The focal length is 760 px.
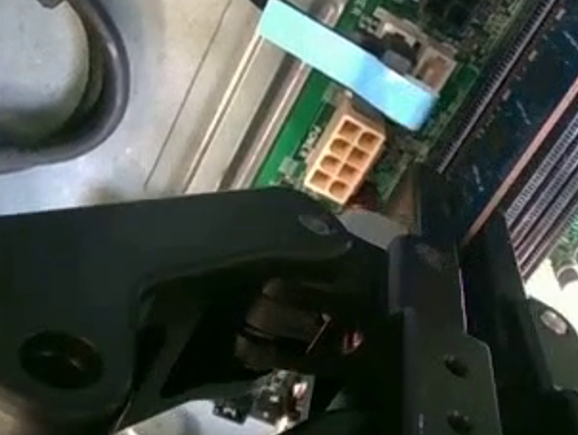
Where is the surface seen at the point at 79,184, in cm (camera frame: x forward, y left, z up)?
(19.5, 5.0, 0.8)

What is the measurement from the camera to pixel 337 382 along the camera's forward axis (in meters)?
0.106

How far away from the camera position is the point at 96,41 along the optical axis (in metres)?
0.169

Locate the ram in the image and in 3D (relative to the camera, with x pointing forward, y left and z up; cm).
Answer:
(559, 73), at (12.4, -4.6, 2.5)

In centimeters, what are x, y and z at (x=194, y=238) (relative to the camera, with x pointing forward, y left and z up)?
(9.8, 1.1, -0.3)

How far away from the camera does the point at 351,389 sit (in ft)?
0.331

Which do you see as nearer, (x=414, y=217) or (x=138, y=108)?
(x=414, y=217)

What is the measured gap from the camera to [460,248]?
135mm

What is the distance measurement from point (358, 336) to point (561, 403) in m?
0.031

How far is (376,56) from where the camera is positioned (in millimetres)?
139

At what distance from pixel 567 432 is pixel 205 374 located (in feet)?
0.157

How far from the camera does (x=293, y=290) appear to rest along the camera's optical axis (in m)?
0.107

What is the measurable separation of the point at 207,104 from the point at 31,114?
0.041 meters

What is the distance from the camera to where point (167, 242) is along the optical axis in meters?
0.095

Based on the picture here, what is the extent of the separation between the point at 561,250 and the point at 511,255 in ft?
0.155

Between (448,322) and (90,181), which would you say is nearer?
(448,322)

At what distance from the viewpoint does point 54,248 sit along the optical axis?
3.38 inches

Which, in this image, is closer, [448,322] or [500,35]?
[448,322]
